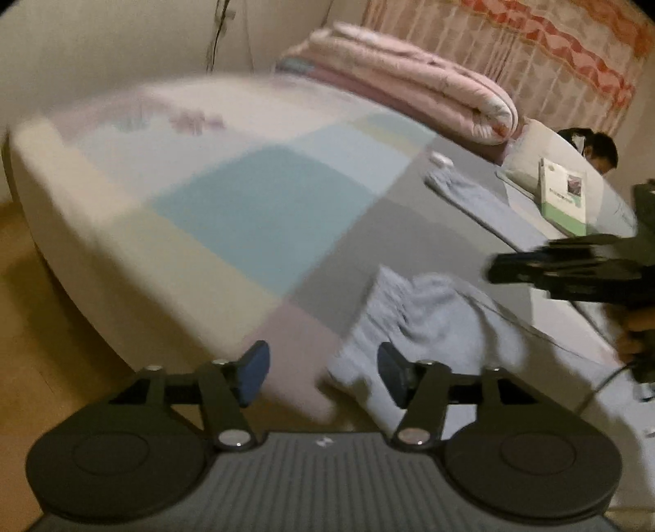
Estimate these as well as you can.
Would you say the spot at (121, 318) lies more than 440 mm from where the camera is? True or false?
false
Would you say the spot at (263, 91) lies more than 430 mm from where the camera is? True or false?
true
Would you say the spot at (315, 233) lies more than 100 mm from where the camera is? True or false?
true
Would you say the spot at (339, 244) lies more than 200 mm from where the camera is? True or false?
true
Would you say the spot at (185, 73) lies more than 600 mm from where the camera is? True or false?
true
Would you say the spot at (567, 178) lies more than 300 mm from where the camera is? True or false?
true
